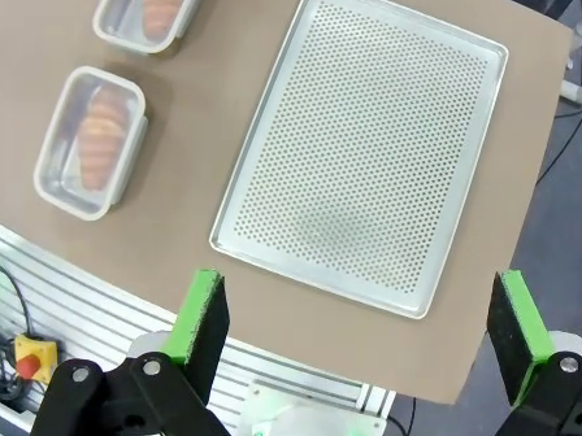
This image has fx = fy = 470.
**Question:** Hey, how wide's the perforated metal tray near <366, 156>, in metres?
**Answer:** Maybe 0.308 metres.

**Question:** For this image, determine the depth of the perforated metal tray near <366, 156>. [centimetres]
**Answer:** The perforated metal tray near <366, 156> sits about 63.4 centimetres away.

